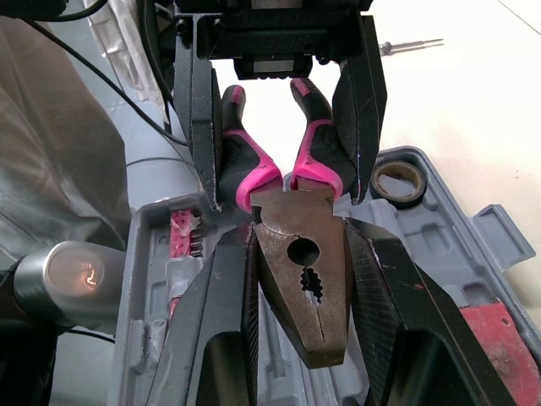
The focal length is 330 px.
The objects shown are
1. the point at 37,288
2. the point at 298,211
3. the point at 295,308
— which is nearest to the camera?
the point at 295,308

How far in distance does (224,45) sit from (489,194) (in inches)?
9.09

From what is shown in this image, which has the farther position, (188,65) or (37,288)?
(37,288)

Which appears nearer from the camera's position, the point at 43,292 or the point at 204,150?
the point at 204,150

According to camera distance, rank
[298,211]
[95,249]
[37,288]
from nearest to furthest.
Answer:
[298,211] < [37,288] < [95,249]

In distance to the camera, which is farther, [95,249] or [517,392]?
[95,249]

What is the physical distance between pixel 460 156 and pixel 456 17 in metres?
0.243

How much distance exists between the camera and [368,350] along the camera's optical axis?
0.241 feet

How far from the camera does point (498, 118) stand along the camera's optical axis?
0.300 m

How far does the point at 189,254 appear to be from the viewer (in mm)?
256

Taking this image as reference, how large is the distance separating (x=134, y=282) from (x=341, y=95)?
0.208 meters

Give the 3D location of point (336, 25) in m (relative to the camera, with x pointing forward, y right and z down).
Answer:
(0.127, 0.025, -0.069)

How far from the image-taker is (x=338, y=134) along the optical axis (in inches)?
5.00

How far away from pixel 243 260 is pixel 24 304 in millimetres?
335

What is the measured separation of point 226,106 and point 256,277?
86 mm

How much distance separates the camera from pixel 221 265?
73 mm

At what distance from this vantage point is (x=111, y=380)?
205 millimetres

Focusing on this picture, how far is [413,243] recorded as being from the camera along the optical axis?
0.234 meters

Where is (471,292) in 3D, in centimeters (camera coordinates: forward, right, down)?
(20.5, 12.5, 5.5)

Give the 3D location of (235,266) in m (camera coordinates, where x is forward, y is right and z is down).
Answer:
(0.072, -0.008, 0.014)

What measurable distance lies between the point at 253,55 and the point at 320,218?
8.5cm

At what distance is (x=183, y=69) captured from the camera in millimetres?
114

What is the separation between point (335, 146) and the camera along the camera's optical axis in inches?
4.76
